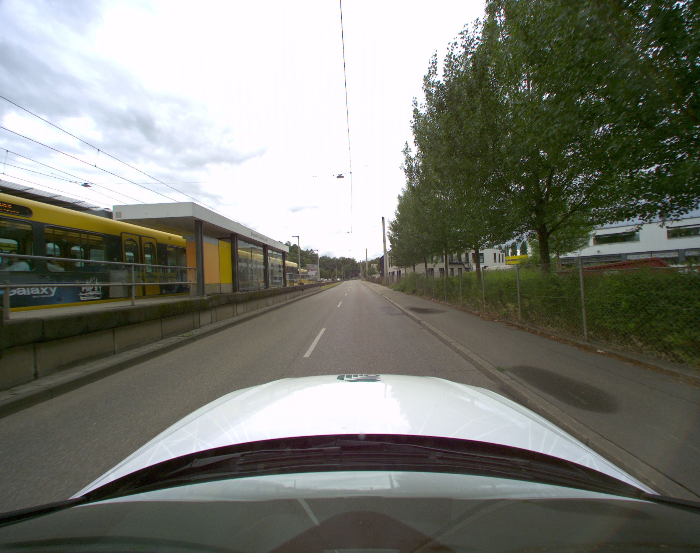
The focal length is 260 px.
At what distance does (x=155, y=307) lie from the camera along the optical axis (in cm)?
590

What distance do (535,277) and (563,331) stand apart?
1384 mm

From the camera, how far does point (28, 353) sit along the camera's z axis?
3.72 meters

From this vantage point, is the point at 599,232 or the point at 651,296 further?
the point at 599,232

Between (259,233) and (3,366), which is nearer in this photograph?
(3,366)

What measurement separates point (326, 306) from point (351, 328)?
6565 millimetres

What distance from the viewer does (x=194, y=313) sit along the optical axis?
295 inches

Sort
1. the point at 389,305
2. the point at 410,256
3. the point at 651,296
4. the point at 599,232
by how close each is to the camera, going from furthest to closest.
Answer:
the point at 599,232 → the point at 410,256 → the point at 389,305 → the point at 651,296

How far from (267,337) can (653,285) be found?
7.36 m

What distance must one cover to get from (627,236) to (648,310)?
1957 inches

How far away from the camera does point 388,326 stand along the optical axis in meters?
8.09

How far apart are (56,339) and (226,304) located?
5.29 metres

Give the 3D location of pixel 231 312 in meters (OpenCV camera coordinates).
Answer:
(-4.57, 1.36, 9.73)

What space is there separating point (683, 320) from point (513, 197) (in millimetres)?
4260

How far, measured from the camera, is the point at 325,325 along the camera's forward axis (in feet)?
27.5

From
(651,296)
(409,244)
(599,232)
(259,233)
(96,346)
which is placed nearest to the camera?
(651,296)

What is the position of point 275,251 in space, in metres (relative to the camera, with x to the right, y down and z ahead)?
(-4.79, -1.38, 15.81)

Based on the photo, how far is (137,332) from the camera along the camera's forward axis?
555 cm

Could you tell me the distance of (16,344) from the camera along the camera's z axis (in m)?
3.58

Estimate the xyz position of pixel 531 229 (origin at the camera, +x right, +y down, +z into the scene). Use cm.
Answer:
(597, -150, 886)

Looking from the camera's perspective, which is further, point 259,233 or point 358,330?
point 259,233

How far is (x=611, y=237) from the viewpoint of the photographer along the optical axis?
1556 inches

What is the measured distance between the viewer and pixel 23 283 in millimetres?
3785
